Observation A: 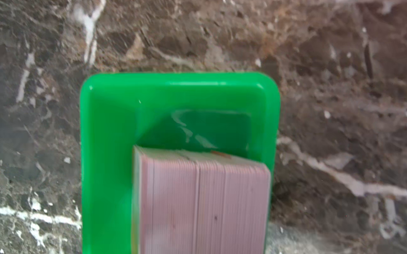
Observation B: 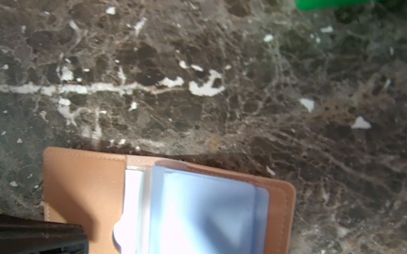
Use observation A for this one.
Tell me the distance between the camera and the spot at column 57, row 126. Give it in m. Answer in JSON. {"answer_m": 0.161}
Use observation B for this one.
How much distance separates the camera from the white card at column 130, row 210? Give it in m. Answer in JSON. {"answer_m": 0.145}
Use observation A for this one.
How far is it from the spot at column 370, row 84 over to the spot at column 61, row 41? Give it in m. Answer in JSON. {"answer_m": 0.200}
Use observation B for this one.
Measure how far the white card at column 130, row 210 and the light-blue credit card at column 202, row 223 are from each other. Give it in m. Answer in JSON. {"answer_m": 0.050}
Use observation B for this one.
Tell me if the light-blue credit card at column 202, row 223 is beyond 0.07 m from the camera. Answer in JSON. {"answer": true}
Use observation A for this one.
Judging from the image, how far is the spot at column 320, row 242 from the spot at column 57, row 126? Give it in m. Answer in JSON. {"answer_m": 0.197}
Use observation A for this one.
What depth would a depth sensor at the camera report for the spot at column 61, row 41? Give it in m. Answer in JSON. {"answer_m": 0.161}
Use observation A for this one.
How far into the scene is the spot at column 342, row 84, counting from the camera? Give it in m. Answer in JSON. {"answer_m": 0.122}
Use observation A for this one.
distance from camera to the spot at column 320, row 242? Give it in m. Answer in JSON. {"answer_m": 0.121}
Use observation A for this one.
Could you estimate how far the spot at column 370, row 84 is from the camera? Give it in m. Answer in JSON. {"answer_m": 0.119}
